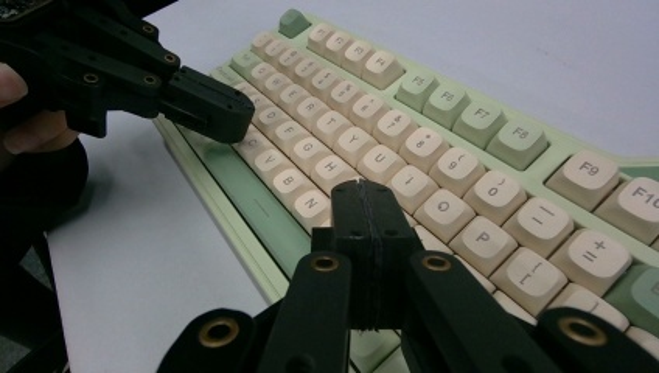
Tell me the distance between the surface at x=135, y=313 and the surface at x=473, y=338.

17.7 centimeters

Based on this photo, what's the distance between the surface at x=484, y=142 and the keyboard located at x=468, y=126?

1.0 centimeters

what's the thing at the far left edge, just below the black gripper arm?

part of a person's hand

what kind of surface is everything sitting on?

It's a plain, pale white or light grey tabletop.

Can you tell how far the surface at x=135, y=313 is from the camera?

17.1 centimeters

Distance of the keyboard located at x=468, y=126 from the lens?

15.3 centimeters

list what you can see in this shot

A green and cream keyboard, two black grippers, part of a hand and a pale tabletop.

